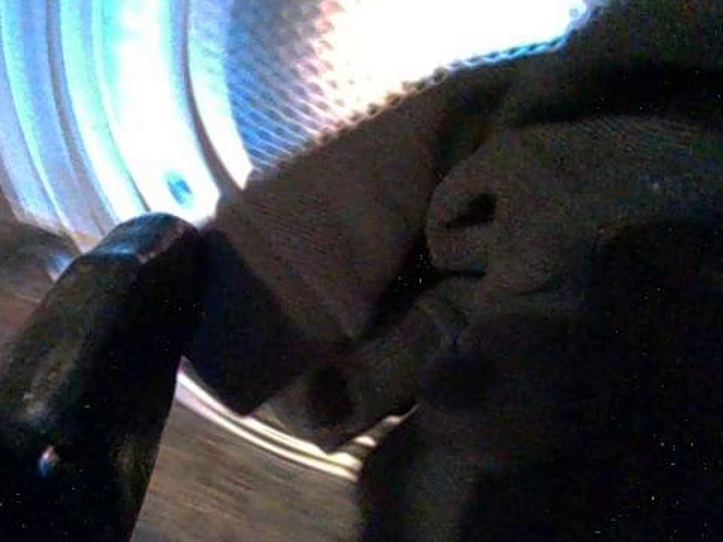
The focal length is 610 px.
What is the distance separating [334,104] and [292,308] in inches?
14.56

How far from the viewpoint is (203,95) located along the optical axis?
446 millimetres

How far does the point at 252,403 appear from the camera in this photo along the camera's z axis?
105 mm

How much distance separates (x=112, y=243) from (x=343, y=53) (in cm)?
38.6

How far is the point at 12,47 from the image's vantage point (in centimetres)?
38.1

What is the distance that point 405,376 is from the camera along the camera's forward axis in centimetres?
9.8

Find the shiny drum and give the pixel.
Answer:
(405, 12)

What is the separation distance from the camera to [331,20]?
1.401ft

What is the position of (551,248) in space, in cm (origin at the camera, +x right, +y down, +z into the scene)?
(2.4, -0.3, 8.0)

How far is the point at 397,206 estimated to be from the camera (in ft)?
0.32

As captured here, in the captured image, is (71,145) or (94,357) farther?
(71,145)

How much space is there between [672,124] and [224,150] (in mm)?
413

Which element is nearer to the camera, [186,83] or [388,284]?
[388,284]

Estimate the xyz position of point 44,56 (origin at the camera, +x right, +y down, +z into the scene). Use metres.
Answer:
(-0.217, -0.147, 0.395)

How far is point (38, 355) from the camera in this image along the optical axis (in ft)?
0.20

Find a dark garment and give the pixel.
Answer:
[584, 269]

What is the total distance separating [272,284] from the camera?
98 mm

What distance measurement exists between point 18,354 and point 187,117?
1.372 feet

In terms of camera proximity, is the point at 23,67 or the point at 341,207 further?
the point at 23,67
